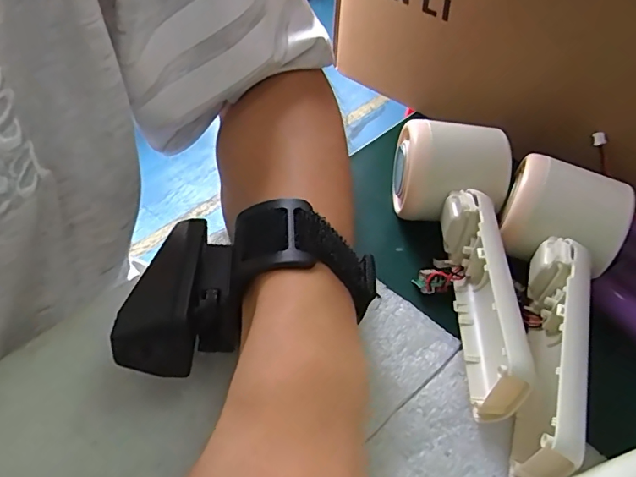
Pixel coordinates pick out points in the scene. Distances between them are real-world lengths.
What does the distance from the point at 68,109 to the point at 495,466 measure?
22.7 centimetres

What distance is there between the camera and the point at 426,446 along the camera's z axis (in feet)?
0.61

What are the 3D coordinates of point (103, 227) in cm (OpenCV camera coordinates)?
(-10.2, -0.5, 23.3)

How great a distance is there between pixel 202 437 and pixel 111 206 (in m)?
0.11

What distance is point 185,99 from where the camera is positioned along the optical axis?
23.9cm

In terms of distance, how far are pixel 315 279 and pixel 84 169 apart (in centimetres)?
12.1

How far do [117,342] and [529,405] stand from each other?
164 mm

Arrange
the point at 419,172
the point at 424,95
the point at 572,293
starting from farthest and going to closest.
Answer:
the point at 424,95 > the point at 419,172 > the point at 572,293

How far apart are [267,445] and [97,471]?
9.3 centimetres

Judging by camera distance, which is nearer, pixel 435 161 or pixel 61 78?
pixel 61 78

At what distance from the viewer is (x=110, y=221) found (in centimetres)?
23.2

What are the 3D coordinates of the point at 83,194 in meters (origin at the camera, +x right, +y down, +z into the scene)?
(-0.106, -0.020, 0.222)

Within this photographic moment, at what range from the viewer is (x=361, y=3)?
0.33 metres

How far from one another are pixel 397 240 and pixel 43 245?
0.577 feet

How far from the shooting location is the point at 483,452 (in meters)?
0.18

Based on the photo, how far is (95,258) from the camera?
23.8cm

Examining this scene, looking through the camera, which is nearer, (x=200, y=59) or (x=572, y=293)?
(x=572, y=293)

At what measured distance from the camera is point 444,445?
0.19m

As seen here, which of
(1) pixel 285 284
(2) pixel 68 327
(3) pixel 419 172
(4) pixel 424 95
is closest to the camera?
(1) pixel 285 284

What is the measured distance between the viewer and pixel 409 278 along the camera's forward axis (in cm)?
25.6

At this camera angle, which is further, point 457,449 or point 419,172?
point 419,172

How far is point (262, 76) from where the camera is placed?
248 mm

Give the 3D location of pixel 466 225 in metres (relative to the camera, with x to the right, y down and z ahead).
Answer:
(0.073, -0.006, 0.226)
